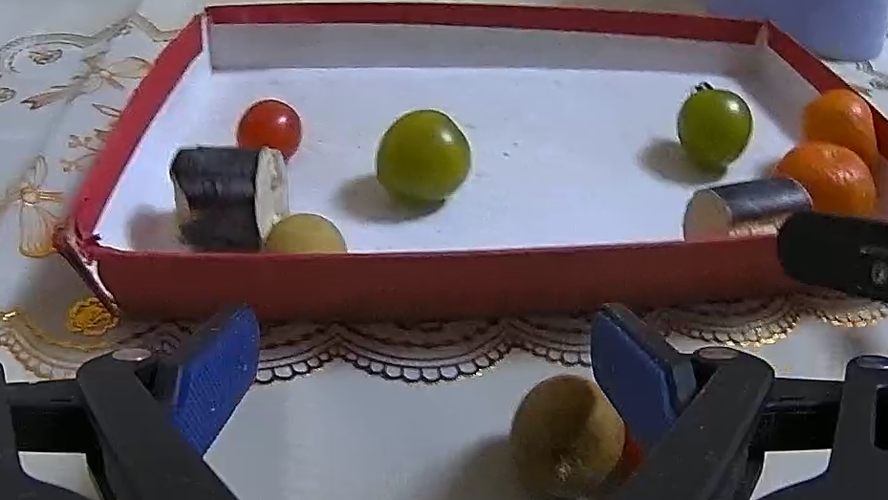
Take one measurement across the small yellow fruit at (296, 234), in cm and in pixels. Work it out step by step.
True size ≈ 2.2 cm
Opposite edges: (269, 234), (340, 234)
Size in pixels = 340 - 269 = 71 px
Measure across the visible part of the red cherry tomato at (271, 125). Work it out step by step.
True size ≈ 2.5 cm
Opposite edges: (239, 119), (301, 132)
Size in pixels = √((301 - 239)² + (132 - 119)²) = 63 px
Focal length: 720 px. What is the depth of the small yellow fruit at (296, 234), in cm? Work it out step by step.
Distance from the camera = focal length · true size / size in pixels = 720 · 2.2 / 71 = 22.3 cm
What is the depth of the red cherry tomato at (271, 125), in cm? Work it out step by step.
Distance from the camera = focal length · true size / size in pixels = 720 · 2.5 / 63 = 28.6 cm
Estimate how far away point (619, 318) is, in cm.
13.2
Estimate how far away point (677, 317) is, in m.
0.218
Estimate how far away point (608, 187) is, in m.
0.282
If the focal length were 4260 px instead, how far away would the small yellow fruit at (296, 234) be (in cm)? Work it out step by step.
Distance from the camera = focal length · true size / size in pixels = 4260 · 2.2 / 71 = 132.0 cm
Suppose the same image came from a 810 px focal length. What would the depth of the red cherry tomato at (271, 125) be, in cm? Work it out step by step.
Distance from the camera = focal length · true size / size in pixels = 810 · 2.5 / 63 = 32.1 cm
